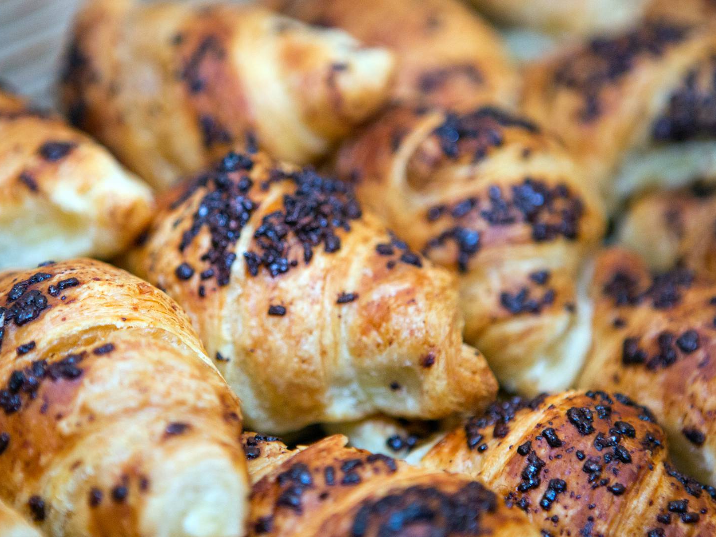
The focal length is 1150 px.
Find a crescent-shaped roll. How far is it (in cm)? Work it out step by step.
Location: (310, 299)
Edges: (167, 207), (479, 405)
Size in pixels = √((479 − 167)² + (405 − 207)²) = 370 px
True size ≈ 9.5 cm
Depth = focal length × true size / size in pixels = 1150 × 9.5 / 370 = 29.5 cm
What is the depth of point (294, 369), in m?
0.291
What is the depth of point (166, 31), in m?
0.365
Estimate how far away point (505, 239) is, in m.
0.320
